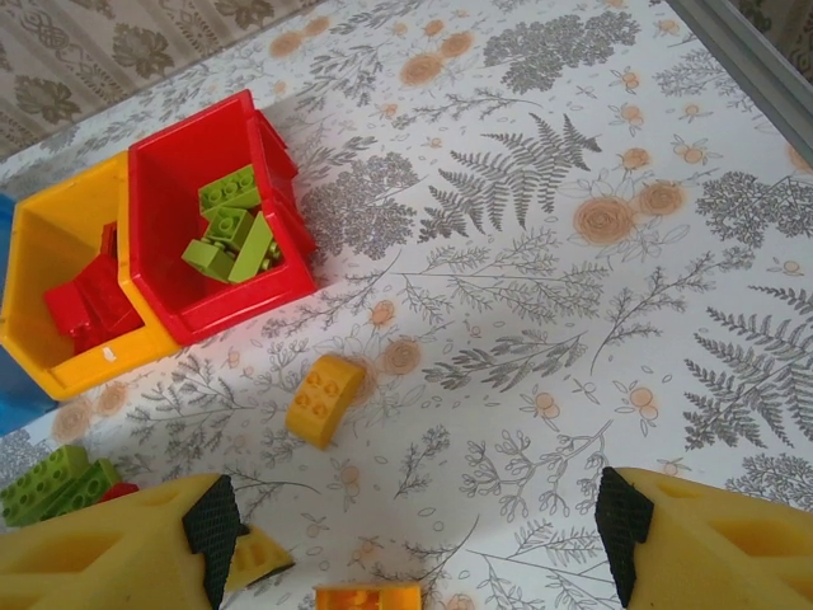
For the fingertips to meet the green brick near (27, 498), what sideways, vertical and forward/back shift is required?
A: 29.5 cm to the left, 22.4 cm up, 21.2 cm forward B: 29.5 cm to the right, 22.4 cm up, 21.2 cm forward C: 29.5 cm to the right, 22.4 cm down, 21.2 cm forward D: 29.5 cm to the left, 22.4 cm down, 21.2 cm forward
D
Does the red bin near (230, 136) appear on the left or right relative to the tool tip?
A: left B: right
A
Do the fingers need to come up or go down in the wrist cam's view to aim at the red bin near (230, 136)?
A: up B: down
A
How far laterally do the gripper fingers have to travel to be aligned with the blue bin near (23, 400)?
A: 30.7 cm to the right B: 30.7 cm to the left
B
Distance of the blue bin near (23, 400) from the lens?
A: 39.0 cm B: 266.8 cm C: 74.1 cm D: 140.6 cm
A
What distance along the pointing axis separates the jaws from the red bin near (230, 136)?
A: 38.2 cm B: 110.6 cm C: 65.0 cm D: 22.5 cm
A
